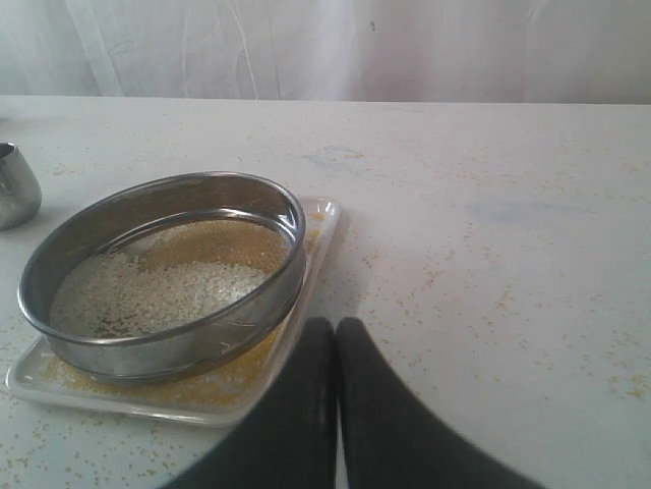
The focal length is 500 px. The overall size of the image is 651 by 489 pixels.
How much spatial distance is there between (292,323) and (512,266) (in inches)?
6.92

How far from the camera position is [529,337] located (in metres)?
0.329

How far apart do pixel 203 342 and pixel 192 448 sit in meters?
0.058

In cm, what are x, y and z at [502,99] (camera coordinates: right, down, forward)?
(25.8, -18.0, 72.9)

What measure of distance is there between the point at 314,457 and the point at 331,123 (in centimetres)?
63.3

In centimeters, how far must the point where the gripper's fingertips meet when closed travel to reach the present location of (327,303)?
25.8

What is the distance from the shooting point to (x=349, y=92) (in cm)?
79.8

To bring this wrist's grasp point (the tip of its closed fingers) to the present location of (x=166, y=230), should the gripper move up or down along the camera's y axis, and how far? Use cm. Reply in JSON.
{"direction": "up", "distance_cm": 2.7}

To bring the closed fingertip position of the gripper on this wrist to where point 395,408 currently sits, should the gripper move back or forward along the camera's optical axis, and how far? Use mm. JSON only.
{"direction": "back", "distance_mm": 43}

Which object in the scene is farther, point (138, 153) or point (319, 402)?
point (138, 153)

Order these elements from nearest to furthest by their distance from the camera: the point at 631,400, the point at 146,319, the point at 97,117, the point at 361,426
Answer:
the point at 361,426 < the point at 631,400 < the point at 146,319 < the point at 97,117

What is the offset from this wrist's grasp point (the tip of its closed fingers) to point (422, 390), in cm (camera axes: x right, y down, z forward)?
(5.8, 6.7, 18.3)

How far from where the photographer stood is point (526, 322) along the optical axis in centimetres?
34.0

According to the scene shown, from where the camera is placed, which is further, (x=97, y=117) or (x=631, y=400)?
(x=97, y=117)

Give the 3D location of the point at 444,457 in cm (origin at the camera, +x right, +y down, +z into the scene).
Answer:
(1.5, 2.9, 6.3)

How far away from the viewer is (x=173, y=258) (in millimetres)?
428

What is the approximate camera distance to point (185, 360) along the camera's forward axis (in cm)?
30.7

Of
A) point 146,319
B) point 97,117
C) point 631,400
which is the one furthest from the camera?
point 97,117

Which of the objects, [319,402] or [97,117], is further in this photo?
[97,117]

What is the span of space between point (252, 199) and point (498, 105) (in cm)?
38.6

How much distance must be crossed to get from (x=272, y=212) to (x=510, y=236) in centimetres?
20.4

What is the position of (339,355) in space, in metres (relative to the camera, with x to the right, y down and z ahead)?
(0.003, 0.025, 0.096)

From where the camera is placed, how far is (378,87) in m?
0.777

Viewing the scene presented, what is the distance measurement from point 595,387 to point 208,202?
0.335 meters

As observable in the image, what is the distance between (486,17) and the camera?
68.0 cm

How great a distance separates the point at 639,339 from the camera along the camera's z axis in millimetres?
318

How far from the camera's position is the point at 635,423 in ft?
0.888
